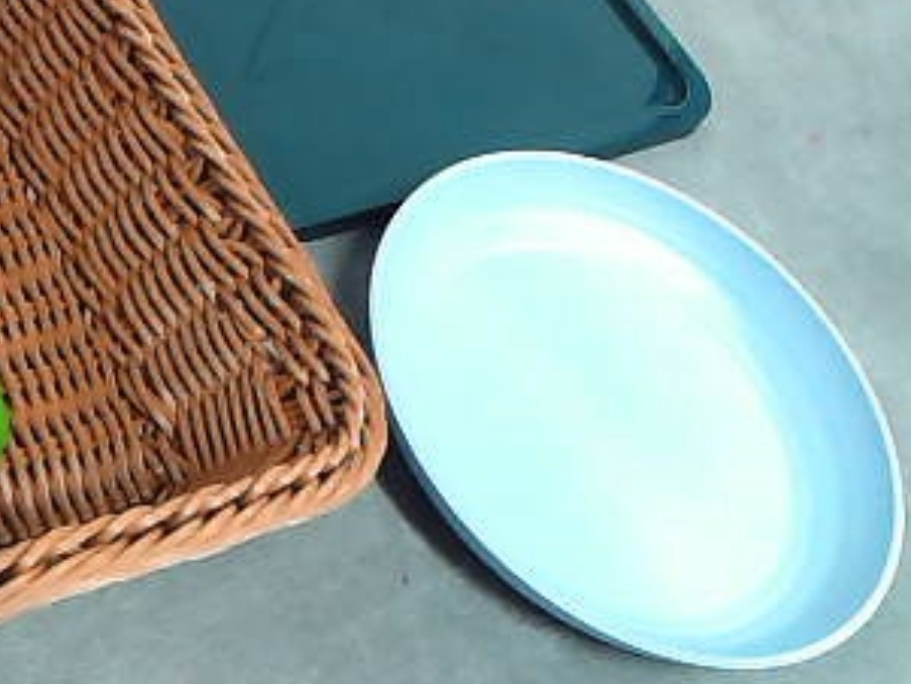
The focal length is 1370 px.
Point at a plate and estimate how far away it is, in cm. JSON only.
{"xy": [634, 410], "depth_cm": 47.1}
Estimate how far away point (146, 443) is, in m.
0.379
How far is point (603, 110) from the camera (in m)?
0.547
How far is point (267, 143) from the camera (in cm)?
46.2
